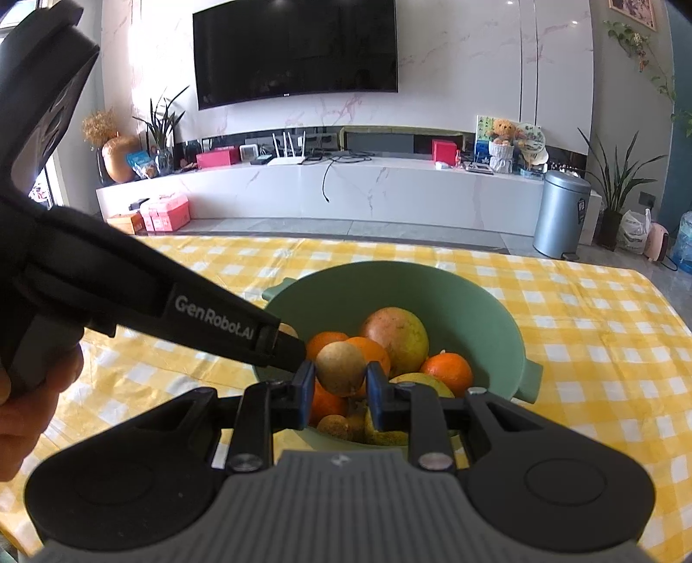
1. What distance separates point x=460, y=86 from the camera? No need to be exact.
Approximately 1.4 meters.
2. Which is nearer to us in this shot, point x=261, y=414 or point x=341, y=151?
The closer one is point x=261, y=414.
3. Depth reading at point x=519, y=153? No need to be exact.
Looks like 1.5 meters.
